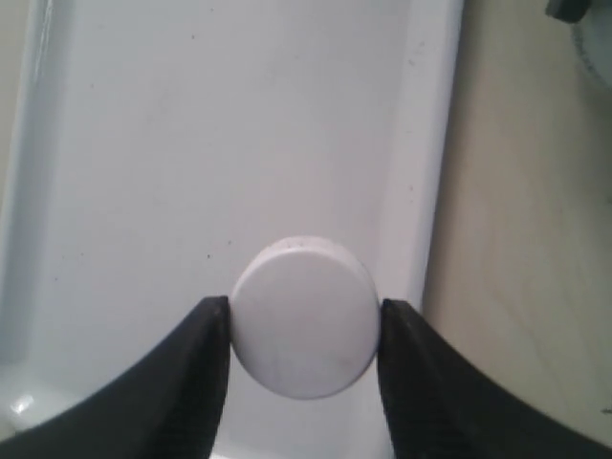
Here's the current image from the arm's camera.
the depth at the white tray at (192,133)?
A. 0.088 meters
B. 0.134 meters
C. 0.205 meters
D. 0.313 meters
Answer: C
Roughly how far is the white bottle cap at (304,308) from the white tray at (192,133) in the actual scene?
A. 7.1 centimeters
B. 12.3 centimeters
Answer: B
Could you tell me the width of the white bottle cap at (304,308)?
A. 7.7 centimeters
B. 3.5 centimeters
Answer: B
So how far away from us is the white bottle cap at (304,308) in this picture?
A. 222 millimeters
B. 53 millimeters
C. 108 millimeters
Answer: C
